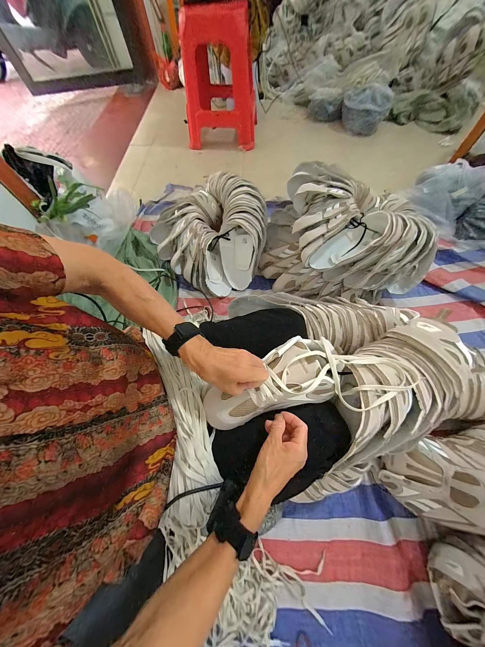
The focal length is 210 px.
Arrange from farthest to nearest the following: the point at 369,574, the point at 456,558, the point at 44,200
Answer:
the point at 44,200
the point at 369,574
the point at 456,558

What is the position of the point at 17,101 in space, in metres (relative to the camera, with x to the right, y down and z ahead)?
(-1.720, -1.704, 1.640)

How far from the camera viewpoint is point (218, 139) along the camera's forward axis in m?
1.28

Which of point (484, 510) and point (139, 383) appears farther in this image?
point (484, 510)

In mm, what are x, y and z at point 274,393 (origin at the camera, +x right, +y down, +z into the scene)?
(53, 117, 356)

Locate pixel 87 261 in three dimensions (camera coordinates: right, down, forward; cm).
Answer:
(-20.0, -8.1, 27.7)

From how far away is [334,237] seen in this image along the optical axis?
0.72 meters

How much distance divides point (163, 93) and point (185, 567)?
2.30m

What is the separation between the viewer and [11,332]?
0.539 feet

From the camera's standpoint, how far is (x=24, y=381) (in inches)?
6.79

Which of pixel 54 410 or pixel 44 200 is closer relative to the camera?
pixel 54 410

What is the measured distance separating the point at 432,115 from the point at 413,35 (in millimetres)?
447

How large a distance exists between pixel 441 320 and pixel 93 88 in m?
2.67

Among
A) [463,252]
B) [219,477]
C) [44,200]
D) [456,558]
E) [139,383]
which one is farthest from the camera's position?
[463,252]

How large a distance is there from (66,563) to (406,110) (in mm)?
2226

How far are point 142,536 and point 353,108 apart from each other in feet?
6.48

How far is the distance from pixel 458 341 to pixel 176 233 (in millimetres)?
851

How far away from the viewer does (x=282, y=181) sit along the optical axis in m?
1.20

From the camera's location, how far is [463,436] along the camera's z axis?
1.737 ft

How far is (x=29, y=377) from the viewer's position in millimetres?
176

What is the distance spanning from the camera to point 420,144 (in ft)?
4.04

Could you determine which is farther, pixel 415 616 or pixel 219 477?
pixel 415 616

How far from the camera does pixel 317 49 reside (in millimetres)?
1395
